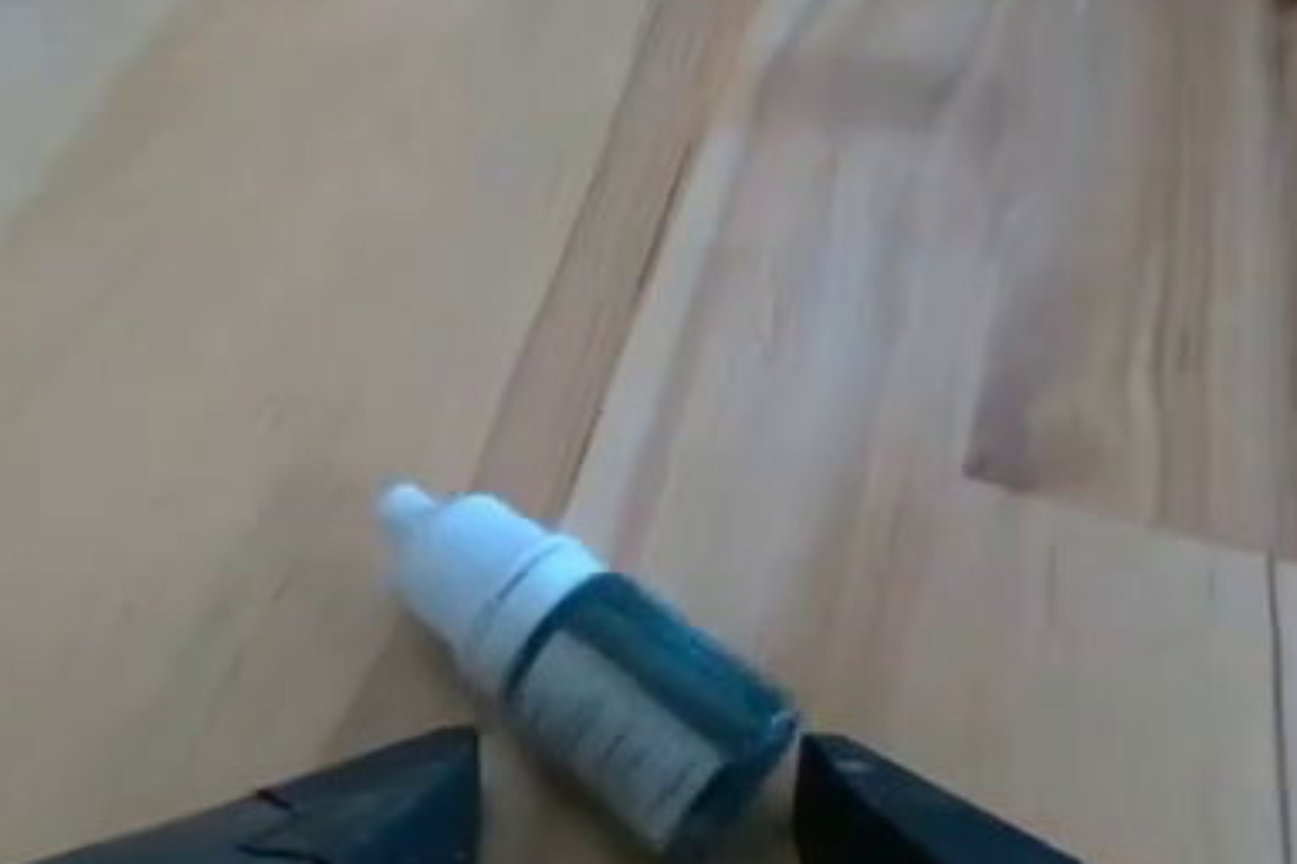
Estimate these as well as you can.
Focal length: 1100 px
<question>distance camera the dark food coloring bottle
Measure in inches. No need to be exact.</question>
<answer>4 inches</answer>
<question>0.3 inches wide hole, the dark food coloring bottle pass or not</question>
<answer>no</answer>
